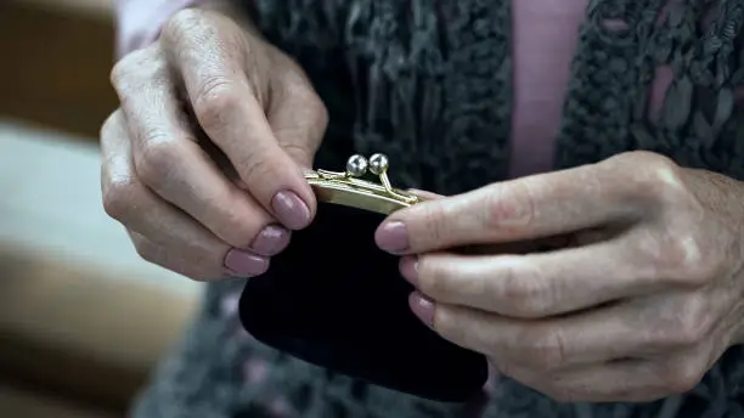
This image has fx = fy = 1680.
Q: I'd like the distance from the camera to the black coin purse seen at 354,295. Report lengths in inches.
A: Approximately 21.5 inches
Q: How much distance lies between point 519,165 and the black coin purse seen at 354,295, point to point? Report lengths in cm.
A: Approximately 7.6 centimeters
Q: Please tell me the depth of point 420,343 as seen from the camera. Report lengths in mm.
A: Approximately 547 millimeters
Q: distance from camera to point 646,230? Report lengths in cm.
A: Approximately 49.3 centimeters
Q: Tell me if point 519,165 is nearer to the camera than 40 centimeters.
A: No
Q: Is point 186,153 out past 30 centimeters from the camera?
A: Yes
